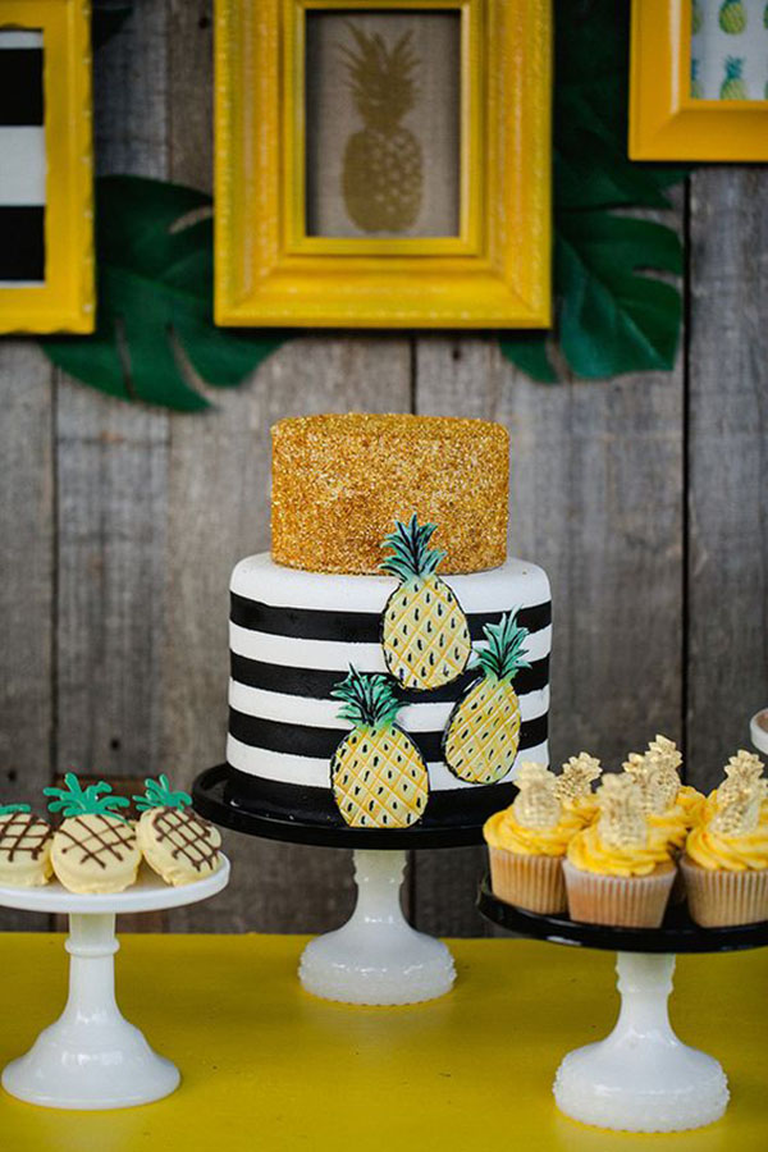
estimated width of the black round cake stand located at [379, 877]: 0.2m
width of the two-tier cake located at [388, 630]: 0.2m
object width the white pedestal stand located at [641, 1063]: 0.1m
depth reading for the two-tier cake located at [388, 630]: 1.7m
